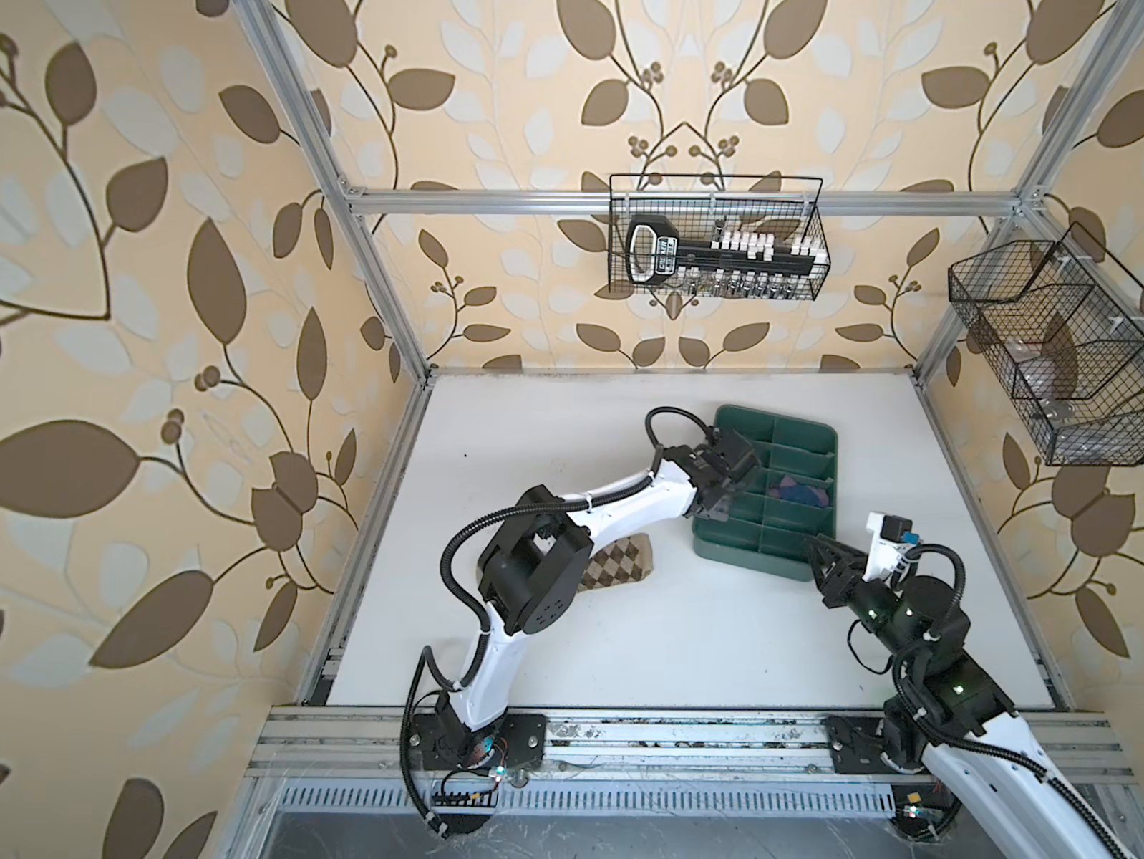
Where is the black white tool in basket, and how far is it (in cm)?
(731, 263), 84.0 cm
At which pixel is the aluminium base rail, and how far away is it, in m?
(313, 763), 0.740 m
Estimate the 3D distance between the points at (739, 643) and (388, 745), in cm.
54.2
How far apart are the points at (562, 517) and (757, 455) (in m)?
0.32
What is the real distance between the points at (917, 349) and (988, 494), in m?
0.35
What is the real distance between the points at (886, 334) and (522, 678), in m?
1.01
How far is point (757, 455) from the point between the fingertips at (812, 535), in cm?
15.6
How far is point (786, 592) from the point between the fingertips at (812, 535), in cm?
16.4
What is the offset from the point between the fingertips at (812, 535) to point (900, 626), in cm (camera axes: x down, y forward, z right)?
7.1, -16.6, 4.7
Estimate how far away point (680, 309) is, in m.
1.13
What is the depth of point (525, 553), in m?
0.55
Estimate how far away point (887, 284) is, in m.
1.08
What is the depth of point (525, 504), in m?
0.54
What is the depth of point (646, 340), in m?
1.19
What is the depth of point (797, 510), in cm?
91.8
